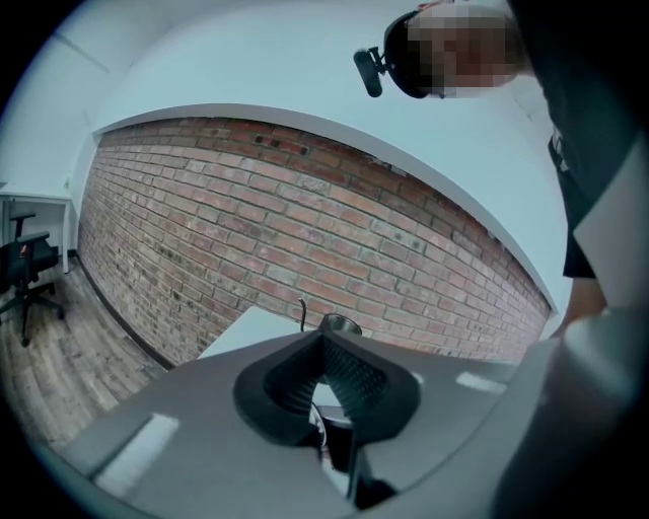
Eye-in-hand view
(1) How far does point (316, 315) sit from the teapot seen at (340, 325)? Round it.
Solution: Roughly 7 inches in a straight line.
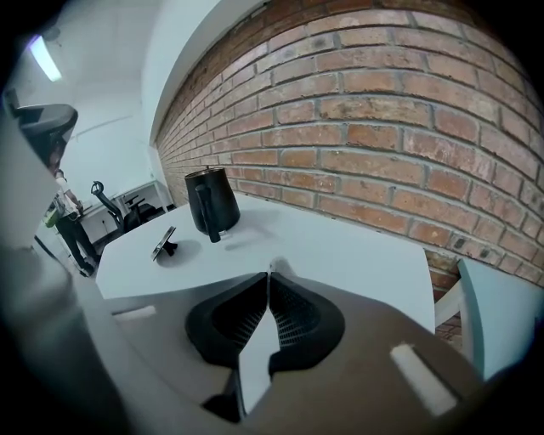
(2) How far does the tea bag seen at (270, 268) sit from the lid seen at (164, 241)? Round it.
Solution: Roughly 9 inches in a straight line.
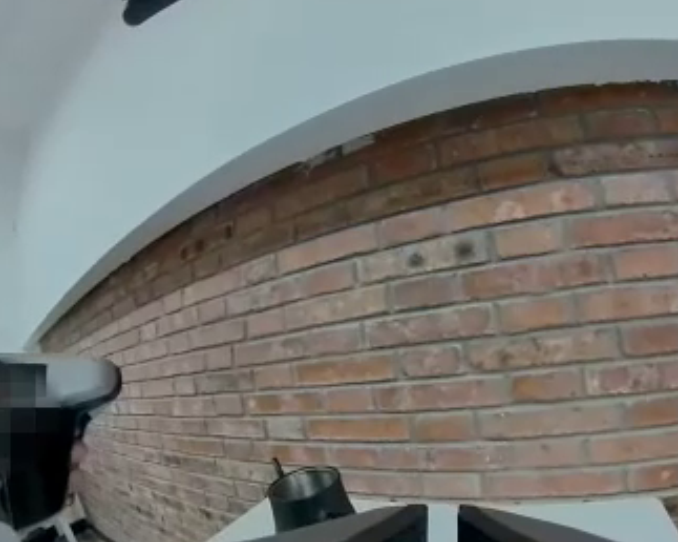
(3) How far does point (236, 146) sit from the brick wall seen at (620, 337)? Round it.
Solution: Roughly 28 inches in a straight line.
